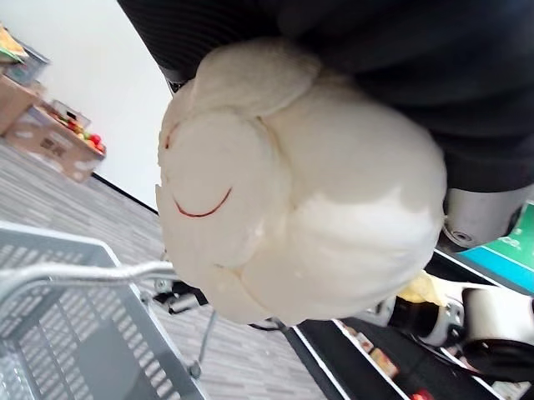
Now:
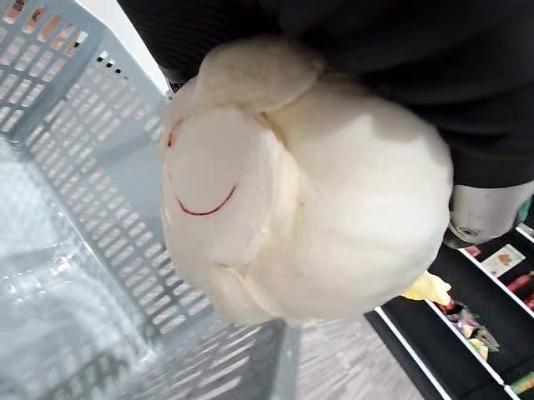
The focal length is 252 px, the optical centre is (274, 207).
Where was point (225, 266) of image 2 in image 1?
moved
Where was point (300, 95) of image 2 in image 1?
moved
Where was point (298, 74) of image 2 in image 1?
moved
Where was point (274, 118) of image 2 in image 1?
moved
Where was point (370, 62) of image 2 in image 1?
on the gripper
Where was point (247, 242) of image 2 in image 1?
moved
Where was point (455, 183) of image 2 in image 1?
on the gripper
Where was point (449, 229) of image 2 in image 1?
on the gripper
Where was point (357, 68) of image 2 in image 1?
on the gripper
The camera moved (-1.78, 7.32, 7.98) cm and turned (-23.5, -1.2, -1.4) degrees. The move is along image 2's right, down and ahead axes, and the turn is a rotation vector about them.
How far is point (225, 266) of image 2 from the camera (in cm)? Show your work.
Same point in image 1: it moved, so can't triangulate
Estimated depth ~ 7.4 cm
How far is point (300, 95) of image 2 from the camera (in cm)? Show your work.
Same point in image 1: it moved, so can't triangulate
Estimated depth ~ 6.4 cm
